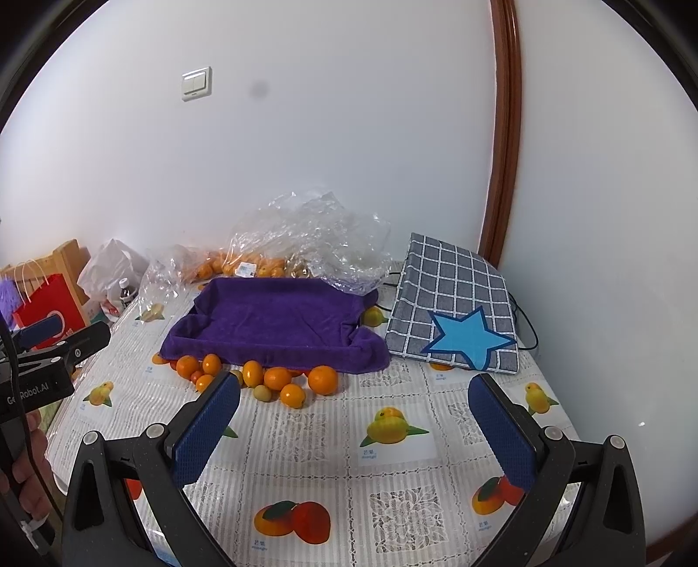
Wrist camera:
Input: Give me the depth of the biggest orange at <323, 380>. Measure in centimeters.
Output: 35.2
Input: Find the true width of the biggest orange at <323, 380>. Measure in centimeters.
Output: 4.2
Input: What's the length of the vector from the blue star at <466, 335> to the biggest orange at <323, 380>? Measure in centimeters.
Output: 25.9
